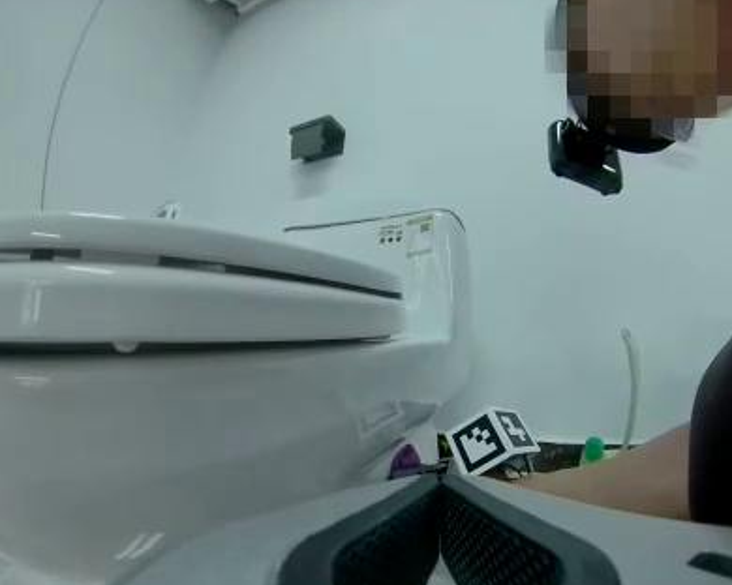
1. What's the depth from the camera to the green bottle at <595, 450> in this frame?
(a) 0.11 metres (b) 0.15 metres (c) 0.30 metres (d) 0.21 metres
c
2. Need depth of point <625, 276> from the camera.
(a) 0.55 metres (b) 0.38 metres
a
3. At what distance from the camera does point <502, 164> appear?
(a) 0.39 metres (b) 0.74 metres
b
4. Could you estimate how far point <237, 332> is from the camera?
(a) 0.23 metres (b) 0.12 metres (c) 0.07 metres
b
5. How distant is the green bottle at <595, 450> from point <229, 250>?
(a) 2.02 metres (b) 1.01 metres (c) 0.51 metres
c
